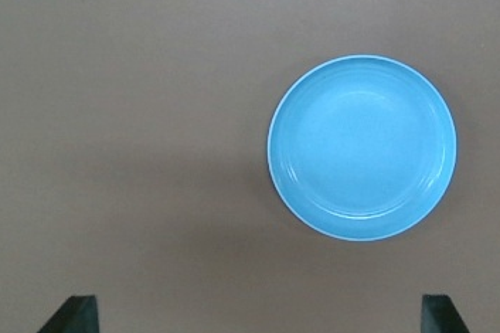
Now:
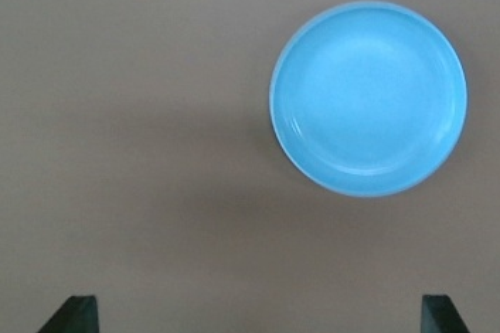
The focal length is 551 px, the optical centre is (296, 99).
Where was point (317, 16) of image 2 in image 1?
[314, 67]
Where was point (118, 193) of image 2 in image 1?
[117, 237]
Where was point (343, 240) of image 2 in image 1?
[338, 285]
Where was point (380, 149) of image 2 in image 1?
[374, 195]
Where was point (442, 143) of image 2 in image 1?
[434, 190]
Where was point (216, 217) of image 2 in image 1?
[213, 261]
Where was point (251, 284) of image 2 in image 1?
[247, 329]
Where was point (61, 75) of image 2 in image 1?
[66, 121]
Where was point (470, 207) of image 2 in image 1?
[462, 253]
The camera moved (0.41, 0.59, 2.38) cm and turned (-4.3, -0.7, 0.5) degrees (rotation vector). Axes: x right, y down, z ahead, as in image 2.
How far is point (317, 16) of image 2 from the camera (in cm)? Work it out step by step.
Same point in image 1: (314, 67)
Lens distortion: small
Corrected for the turn = (314, 67) rotated by (4.3, 0.7, -0.5) degrees = (320, 25)
Disparity in y = 25 - 16 = 9 px, too small to triangulate
Depth: about 55.8 cm
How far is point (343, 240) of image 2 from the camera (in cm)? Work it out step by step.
Same point in image 1: (338, 285)
Lens distortion: small
Corrected for the turn = (338, 285) rotated by (4.3, 0.7, -0.5) degrees = (345, 240)
Disparity in x = 345 - 343 = 2 px, too small to triangulate
Depth: about 60.3 cm
